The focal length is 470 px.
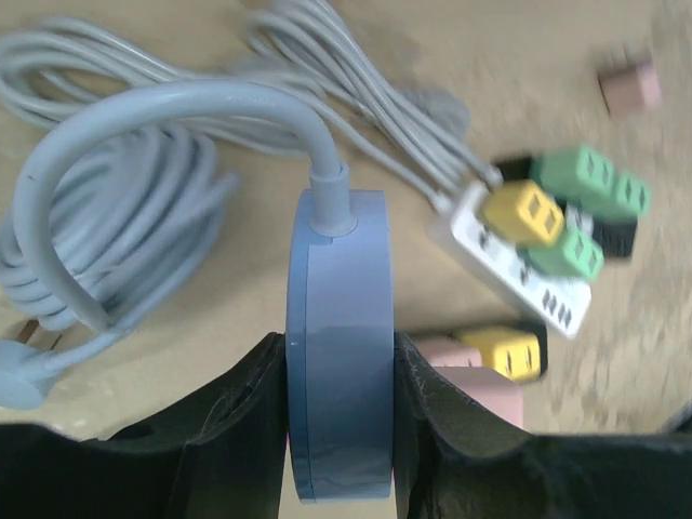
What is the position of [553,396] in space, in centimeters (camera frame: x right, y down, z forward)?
(19.0, 12.5, 41.5)

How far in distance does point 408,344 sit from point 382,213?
38mm

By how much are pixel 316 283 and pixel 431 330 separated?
0.828 ft

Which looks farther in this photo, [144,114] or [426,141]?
[426,141]

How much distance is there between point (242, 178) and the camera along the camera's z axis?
0.298 meters

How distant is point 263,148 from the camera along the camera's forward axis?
11.69 inches

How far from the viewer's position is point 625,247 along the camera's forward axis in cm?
40.8

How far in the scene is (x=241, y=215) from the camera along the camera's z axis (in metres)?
0.296

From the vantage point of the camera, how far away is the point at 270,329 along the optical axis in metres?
0.304

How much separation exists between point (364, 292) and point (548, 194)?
0.281 meters

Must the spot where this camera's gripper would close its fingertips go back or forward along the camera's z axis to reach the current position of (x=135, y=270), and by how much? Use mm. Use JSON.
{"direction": "forward", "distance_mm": 48}

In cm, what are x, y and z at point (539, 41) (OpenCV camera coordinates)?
(17.2, -19.4, 40.5)

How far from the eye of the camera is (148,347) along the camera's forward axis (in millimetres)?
274

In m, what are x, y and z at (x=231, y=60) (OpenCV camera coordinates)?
(-0.071, -0.124, 0.293)

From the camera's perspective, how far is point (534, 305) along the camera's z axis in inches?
14.26

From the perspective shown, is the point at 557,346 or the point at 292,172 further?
the point at 557,346

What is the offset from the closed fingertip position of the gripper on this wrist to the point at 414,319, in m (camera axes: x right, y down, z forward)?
(0.054, 0.019, 0.202)

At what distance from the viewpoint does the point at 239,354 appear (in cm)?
29.6

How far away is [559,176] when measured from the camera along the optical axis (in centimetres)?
32.9

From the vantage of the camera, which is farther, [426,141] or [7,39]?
[426,141]

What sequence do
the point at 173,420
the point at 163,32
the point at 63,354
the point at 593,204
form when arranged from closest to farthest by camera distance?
1. the point at 173,420
2. the point at 63,354
3. the point at 163,32
4. the point at 593,204

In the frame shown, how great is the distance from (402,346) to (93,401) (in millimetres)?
215

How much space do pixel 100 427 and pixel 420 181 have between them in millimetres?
252

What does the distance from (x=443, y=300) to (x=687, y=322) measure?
34.5 cm

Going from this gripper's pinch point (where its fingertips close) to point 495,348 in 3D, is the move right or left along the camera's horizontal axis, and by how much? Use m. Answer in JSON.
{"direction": "right", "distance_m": 0.096}

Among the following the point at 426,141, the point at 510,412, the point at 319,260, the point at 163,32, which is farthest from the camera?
the point at 426,141

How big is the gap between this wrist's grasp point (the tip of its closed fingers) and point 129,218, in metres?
0.103
